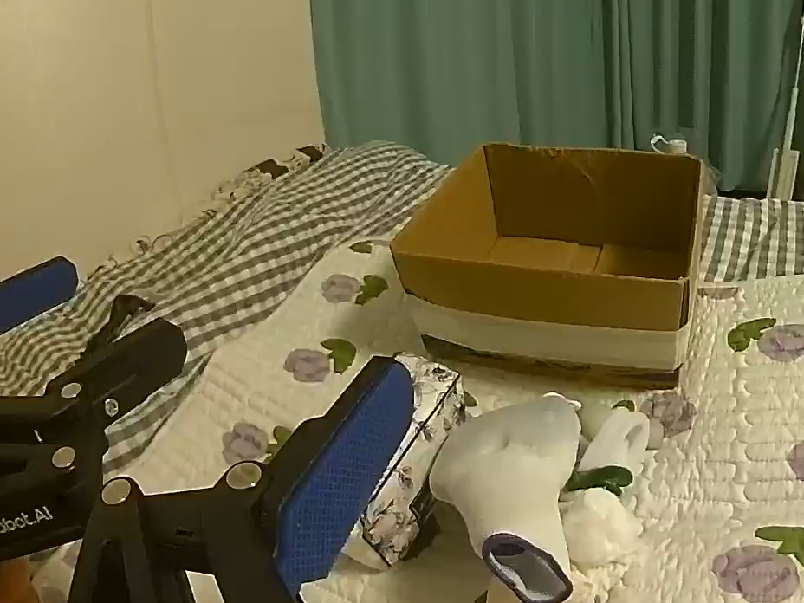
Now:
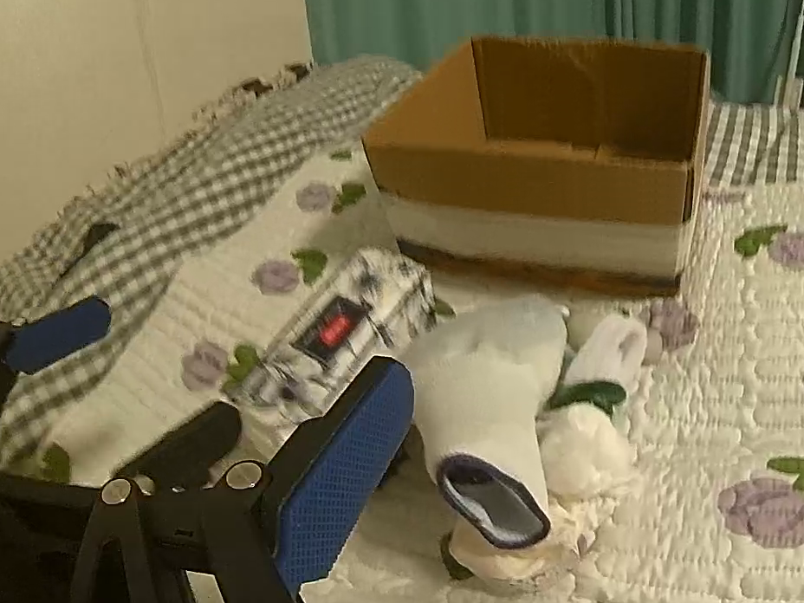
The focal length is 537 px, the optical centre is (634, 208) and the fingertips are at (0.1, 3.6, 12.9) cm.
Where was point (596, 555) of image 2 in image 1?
out of view
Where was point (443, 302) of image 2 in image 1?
[469, 396]
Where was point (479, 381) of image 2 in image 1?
[510, 472]
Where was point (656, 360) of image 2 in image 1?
[658, 446]
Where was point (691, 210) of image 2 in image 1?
[687, 314]
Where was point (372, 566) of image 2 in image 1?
out of view
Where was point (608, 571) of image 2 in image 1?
out of view
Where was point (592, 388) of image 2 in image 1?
[603, 473]
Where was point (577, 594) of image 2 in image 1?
out of view
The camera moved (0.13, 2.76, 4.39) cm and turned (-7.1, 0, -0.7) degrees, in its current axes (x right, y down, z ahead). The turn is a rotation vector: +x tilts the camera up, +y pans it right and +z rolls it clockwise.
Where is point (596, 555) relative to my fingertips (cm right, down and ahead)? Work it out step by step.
In image 1: out of view, so can't triangulate
Depth ≈ 19.6 cm
Right of the camera ≈ -1.7 cm
Down from the camera ≈ 15.0 cm
Offset = (right, down, depth) - fingertips = (-1.7, 15.0, 19.6) - (0.1, 3.6, 12.9) = (-1.8, 11.4, 6.7) cm
Is that point where the fingertips would close? no
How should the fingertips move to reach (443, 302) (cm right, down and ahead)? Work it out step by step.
In image 1: (469, 396)
Lens distortion: too large to triangulate
Depth ≈ 35.4 cm
Right of the camera ≈ -13.4 cm
Down from the camera ≈ 6.6 cm
Offset = (right, down, depth) - fingertips = (-13.4, 6.6, 35.4) - (0.1, 3.6, 12.9) = (-13.5, 3.0, 22.5) cm
Is that point where the fingertips would close? no
